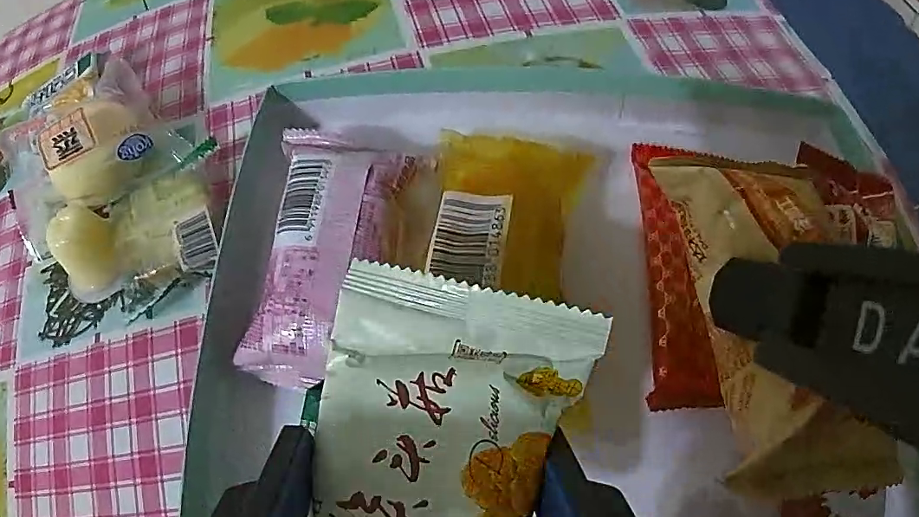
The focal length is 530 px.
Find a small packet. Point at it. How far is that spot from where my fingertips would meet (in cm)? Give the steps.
Where the fingertips would meet: at (415, 441), depth ≈ 13.1 cm
Small packet: at (450, 386), depth ≈ 10.5 cm
Forward = object depth - fingertip depth = 10.5 - 13.1 = -2.6 cm
Right of the fingertips ≈ 0.7 cm
Down from the fingertips ≈ -1.8 cm
Distance = √(forward² + right² + down²) = √((-2.6)² + 0.7² + (-1.8)²) = 3.2 cm
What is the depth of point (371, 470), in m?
0.103
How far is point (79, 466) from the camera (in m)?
0.198
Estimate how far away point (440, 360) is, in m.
0.107
